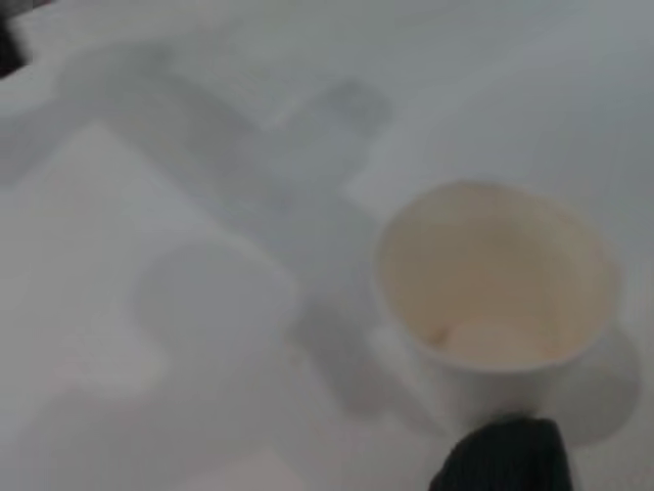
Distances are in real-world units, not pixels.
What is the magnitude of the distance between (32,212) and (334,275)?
19.2 cm

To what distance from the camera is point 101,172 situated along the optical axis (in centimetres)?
38.3

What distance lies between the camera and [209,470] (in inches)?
10.09

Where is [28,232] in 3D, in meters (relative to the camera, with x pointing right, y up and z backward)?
(-0.176, 0.008, -0.360)

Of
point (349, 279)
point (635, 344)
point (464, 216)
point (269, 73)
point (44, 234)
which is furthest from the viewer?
point (269, 73)

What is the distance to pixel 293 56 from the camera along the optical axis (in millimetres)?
429

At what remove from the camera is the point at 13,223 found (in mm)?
366

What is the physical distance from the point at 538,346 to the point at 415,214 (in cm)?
8.3

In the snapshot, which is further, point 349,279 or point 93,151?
point 93,151

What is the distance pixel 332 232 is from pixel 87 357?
5.33 inches

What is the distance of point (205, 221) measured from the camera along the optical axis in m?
0.345

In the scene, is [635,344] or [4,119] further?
[4,119]

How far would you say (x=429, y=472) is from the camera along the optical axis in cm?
24.3

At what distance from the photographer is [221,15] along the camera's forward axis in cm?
47.5

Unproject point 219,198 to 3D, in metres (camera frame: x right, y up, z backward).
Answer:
(-0.066, 0.028, -0.354)

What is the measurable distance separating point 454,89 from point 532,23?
8.3cm

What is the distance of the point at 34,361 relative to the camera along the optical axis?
30.3 cm

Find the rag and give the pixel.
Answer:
[505, 458]
